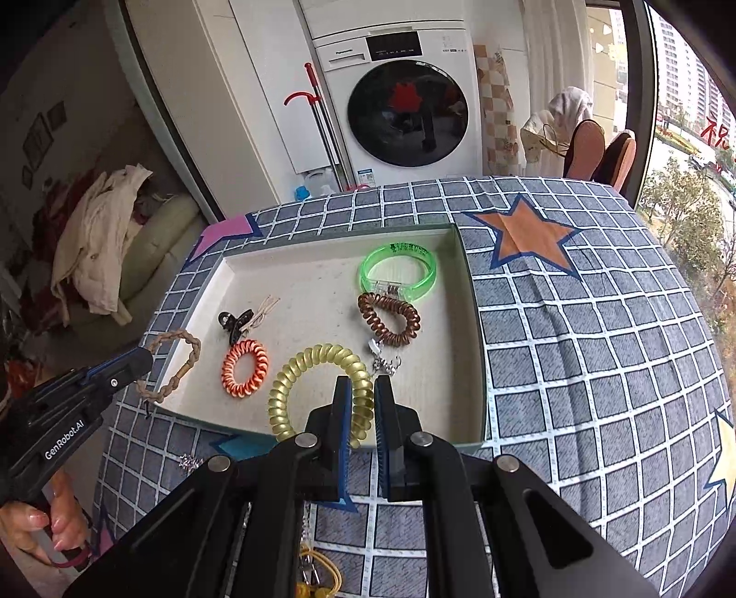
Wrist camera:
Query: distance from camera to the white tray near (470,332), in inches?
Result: 8.2
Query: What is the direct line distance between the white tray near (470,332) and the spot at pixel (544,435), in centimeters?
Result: 10.1
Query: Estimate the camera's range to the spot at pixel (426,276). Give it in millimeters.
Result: 253
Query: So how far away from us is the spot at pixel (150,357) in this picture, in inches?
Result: 6.4
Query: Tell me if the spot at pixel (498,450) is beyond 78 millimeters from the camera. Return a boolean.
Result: True
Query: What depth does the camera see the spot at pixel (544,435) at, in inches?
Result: 6.3
